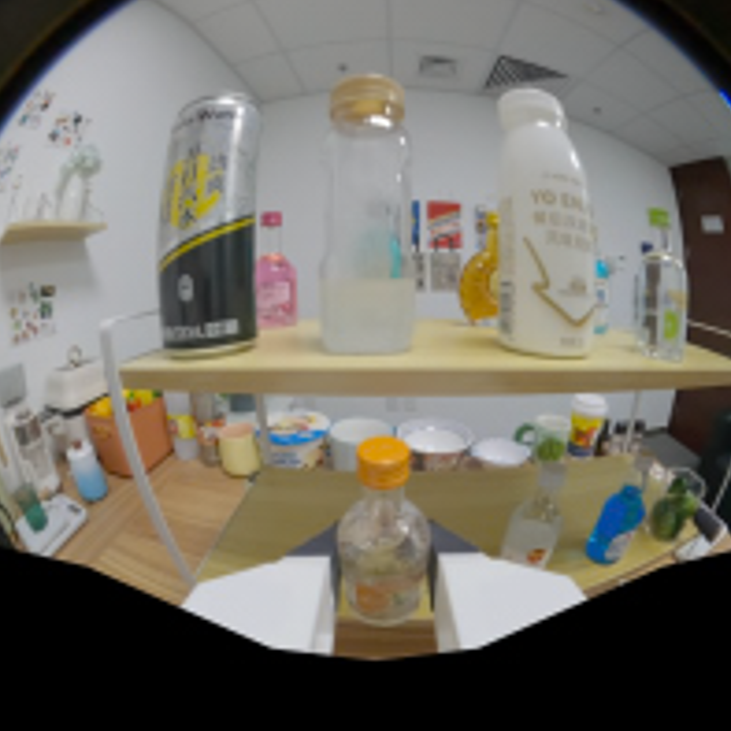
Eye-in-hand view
Question: How far back from the lens is the wooden shelf near (424, 361)?
(1) 13 centimetres (2) 28 centimetres
Answer: 1

Question: Tell me the distance from the viewpoint to the blue bottle near (614, 517).
(1) 31 centimetres (2) 16 centimetres
Answer: 2

Question: So how far away from us is the small orange bottle near (484, 272) in this picture?
(1) 39 centimetres (2) 64 centimetres (3) 23 centimetres (4) 107 centimetres
Answer: 3

Question: Hey, which is nearer the camera, the pink bottle near (280, 291) or the orange cap near (384, 465)?
(1) the orange cap (2) the pink bottle
Answer: 1

Question: what is distance of the tall white bottle near (551, 231) to the camera
(1) 12 centimetres (2) 23 centimetres
Answer: 1

Question: Check whether the distance from the camera to pixel (384, 528) is below 6 centimetres.
(1) Yes (2) No
Answer: 2

Question: Pixel (380, 191) vs pixel (617, 402): is the first one farther from the camera?
(1) Yes (2) No
Answer: 2

Question: how far between the small orange bottle near (484, 272) and the blue bottle near (614, 517)
(1) 22 centimetres (2) 10 centimetres
Answer: 1

